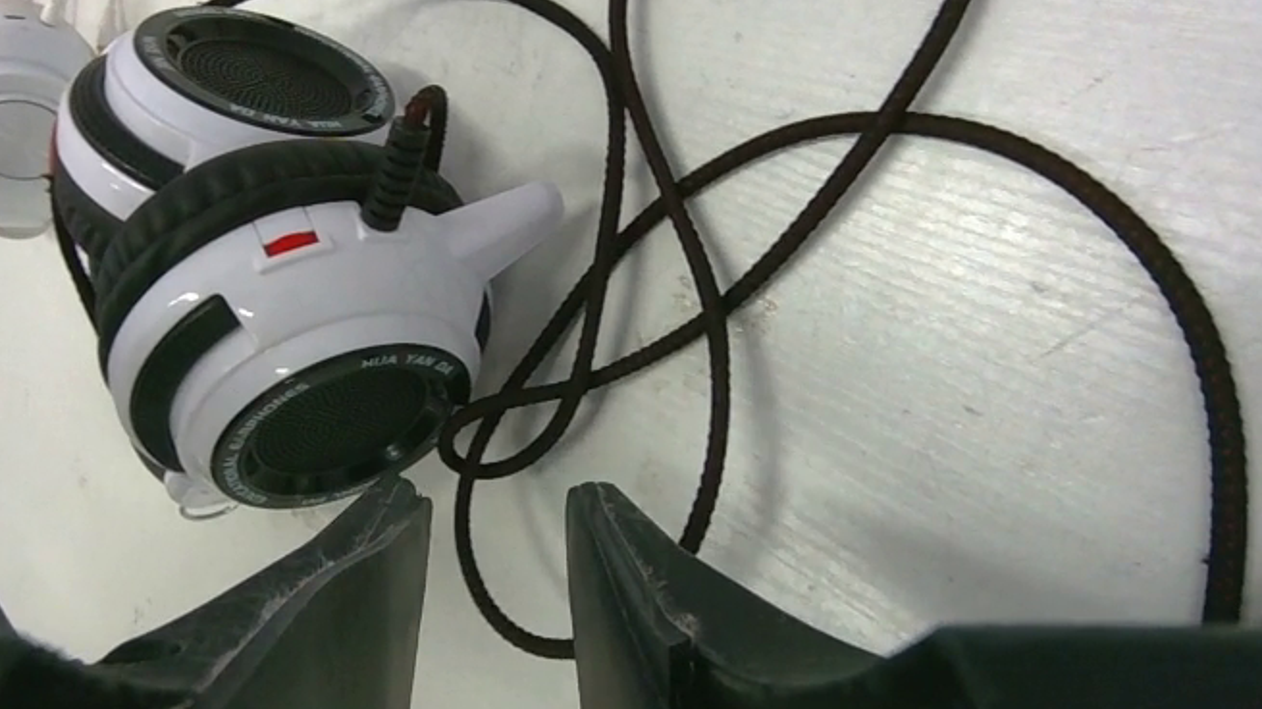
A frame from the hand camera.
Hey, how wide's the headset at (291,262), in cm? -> 11.9
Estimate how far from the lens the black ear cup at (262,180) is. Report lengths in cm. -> 17.6
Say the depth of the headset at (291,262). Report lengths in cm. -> 17.3
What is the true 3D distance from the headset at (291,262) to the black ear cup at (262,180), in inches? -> 0.8
